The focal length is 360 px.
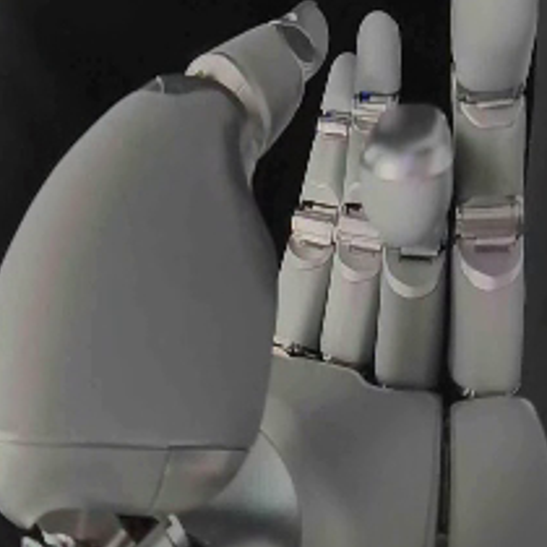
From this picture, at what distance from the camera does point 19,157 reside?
67.8 cm

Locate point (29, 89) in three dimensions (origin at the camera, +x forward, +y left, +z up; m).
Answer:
(0.669, 0.590, 0.320)

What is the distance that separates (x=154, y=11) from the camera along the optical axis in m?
0.576

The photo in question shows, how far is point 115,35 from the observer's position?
1.975 ft

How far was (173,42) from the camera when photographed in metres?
0.567

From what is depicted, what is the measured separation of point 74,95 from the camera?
2.068 feet

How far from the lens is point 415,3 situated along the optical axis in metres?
0.464

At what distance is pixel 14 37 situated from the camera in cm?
69.0

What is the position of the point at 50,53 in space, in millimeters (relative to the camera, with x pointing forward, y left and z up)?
(650, 529, 386)

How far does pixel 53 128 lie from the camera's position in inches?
25.50

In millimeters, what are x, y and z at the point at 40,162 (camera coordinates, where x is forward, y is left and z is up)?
(658, 516, 169)

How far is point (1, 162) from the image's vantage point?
0.697 m
